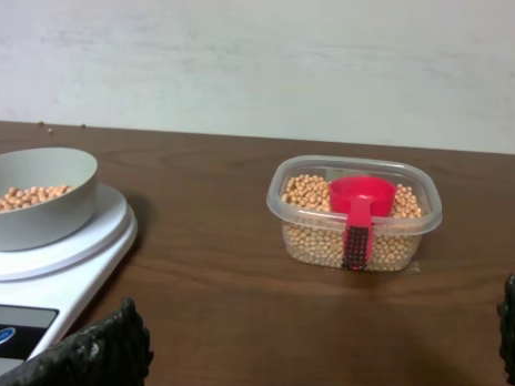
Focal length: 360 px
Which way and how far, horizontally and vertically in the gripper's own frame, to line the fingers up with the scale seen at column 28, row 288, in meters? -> left: 0.226 meters / down: 0.112 meters
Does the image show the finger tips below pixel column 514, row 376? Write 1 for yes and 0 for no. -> 0
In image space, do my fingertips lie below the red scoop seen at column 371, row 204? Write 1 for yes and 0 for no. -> 1
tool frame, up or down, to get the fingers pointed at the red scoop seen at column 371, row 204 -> down
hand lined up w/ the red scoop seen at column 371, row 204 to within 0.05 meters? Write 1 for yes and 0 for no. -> 0
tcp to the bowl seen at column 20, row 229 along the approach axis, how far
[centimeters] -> 16.9 centimeters
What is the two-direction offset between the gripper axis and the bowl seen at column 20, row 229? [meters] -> left: 0.228 meters / down: 0.066 meters
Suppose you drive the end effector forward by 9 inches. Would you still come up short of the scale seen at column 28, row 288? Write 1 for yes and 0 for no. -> 0
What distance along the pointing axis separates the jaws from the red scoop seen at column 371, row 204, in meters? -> 0.217 meters
